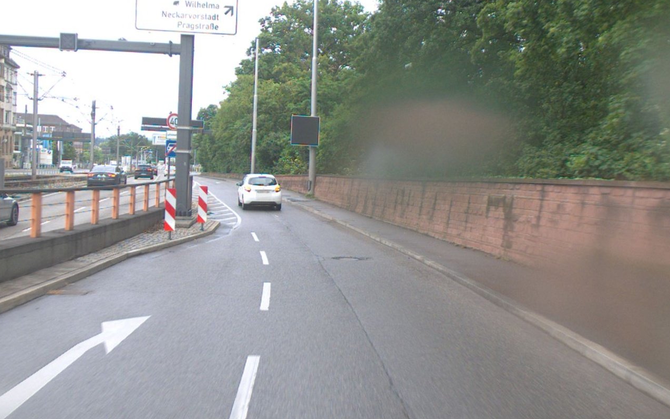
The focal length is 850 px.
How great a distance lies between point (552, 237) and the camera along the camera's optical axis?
1549 centimetres

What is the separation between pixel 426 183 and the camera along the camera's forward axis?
82.2 feet

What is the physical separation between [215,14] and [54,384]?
19.6 m

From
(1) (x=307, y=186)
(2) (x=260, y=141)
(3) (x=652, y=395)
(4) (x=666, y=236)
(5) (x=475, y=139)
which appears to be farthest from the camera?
(2) (x=260, y=141)

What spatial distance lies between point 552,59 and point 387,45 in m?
25.2

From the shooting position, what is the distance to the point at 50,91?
2473 inches

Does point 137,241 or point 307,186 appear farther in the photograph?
point 307,186

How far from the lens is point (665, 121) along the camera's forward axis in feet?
45.6

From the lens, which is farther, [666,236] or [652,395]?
[666,236]

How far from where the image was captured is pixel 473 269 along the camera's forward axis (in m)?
16.9

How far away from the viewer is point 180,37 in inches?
1007

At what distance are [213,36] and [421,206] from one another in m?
7.96

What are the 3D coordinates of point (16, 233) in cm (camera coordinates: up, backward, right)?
(-75, -2768, -1037)

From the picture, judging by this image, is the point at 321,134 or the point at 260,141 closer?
the point at 321,134

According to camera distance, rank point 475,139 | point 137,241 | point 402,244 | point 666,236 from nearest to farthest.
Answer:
1. point 666,236
2. point 137,241
3. point 402,244
4. point 475,139

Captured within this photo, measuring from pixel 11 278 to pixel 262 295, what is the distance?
3.71 metres

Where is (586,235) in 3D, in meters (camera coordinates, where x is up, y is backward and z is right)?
(-0.41, -14.07, 4.17)

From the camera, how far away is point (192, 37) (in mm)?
25585

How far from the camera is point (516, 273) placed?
53.8 ft

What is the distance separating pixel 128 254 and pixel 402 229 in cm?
1126

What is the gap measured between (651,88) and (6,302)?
11.6 m

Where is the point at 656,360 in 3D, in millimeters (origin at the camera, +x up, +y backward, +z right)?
(-1421, -8405, 3181)

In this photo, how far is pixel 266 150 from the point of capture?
74.0 m
